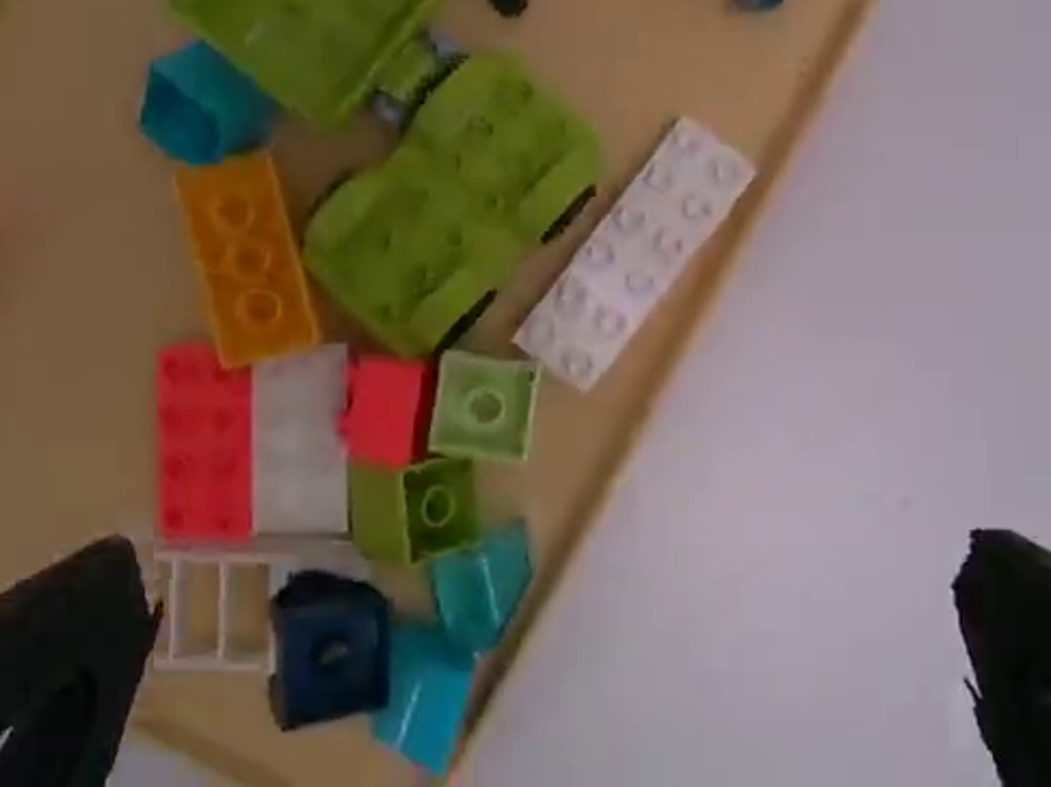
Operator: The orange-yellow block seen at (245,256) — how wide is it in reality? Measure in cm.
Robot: about 3.3 cm
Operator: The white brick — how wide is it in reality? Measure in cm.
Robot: about 3.2 cm
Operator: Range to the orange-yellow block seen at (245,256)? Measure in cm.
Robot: about 27.0 cm
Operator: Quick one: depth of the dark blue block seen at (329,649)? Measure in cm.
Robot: about 24.3 cm
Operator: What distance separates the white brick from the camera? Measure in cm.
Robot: about 28.5 cm
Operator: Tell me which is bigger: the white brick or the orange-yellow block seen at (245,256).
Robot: the white brick
